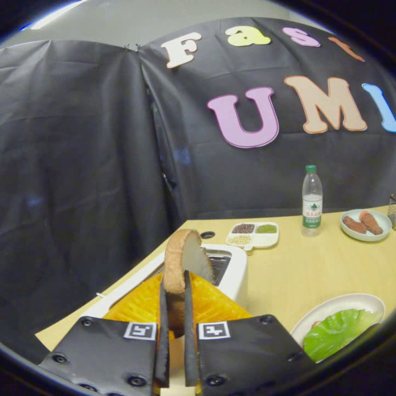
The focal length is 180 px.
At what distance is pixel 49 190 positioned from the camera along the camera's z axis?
43.4cm

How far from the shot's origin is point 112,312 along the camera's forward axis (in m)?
0.074

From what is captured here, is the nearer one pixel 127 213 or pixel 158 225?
pixel 127 213

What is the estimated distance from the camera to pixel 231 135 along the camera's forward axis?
32.41 inches

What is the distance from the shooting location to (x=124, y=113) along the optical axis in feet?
2.380

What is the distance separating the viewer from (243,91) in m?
0.708

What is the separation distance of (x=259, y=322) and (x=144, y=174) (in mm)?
813

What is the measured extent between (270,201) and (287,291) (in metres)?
0.596

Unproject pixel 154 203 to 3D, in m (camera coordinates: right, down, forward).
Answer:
(-0.202, 0.028, 0.831)

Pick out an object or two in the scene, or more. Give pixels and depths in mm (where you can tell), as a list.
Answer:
- toaster [231,269]: 180 mm
- bread slice [184,264]
- lettuce [337,333]

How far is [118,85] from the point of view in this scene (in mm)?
686

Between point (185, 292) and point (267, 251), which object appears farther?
point (267, 251)

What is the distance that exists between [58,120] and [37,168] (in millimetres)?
225

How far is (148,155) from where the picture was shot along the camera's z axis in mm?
818

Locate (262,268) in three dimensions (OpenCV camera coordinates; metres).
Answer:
(0.161, 0.193, 0.387)

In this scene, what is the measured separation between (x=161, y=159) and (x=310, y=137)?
75.4cm

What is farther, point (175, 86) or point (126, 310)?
point (175, 86)

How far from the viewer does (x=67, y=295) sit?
0.414 meters
